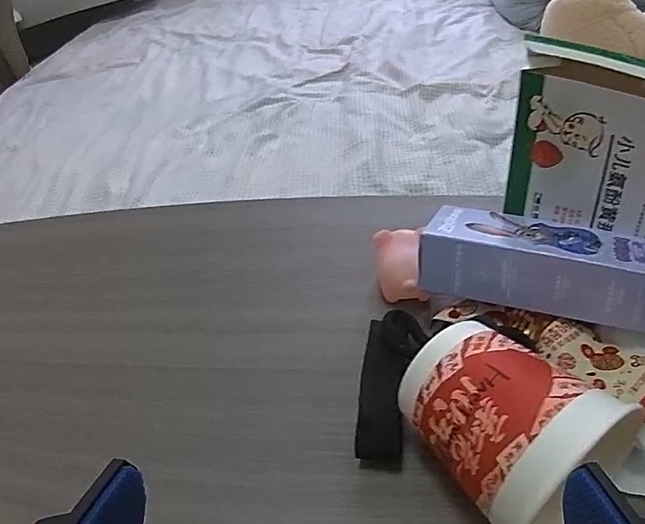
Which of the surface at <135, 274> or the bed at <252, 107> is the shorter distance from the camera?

The nearer to the camera, of the surface at <135, 274> and the bed at <252, 107>, is the surface at <135, 274>.

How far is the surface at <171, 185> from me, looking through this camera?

From the viewpoint of this photo, the surface at <171, 185> is 59.6 centimetres away.

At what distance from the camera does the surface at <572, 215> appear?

As far as I can tell, the surface at <572, 215> is 24.5 centimetres from the camera.

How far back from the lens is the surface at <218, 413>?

From the lens, the surface at <218, 413> is about 24.6 centimetres away.

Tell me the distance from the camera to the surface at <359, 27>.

Relative to the camera, the surface at <359, 27> sits at a depth of 99.7 centimetres.

